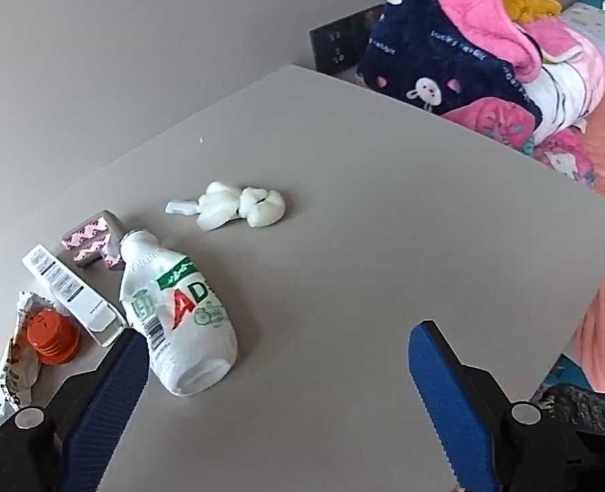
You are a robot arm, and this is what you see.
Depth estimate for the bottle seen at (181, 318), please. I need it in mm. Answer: 262
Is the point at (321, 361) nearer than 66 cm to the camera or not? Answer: yes
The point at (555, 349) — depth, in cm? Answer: 23.4
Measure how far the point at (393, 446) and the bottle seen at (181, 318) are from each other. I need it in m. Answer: 0.156
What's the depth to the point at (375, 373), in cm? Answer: 25.2
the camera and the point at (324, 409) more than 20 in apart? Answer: no
